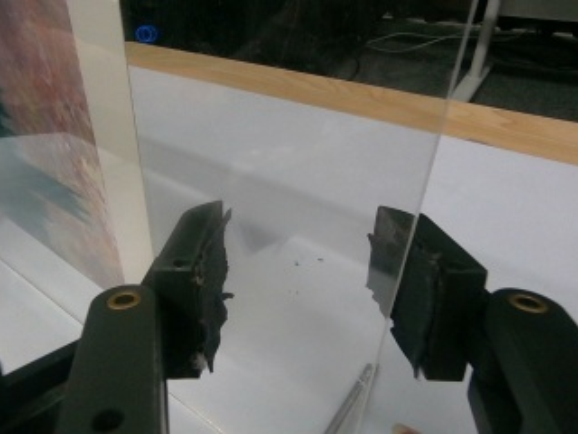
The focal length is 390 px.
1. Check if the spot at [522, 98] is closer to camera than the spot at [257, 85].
No.
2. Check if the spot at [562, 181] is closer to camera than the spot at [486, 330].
No.
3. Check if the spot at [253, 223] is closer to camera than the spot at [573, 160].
Yes.
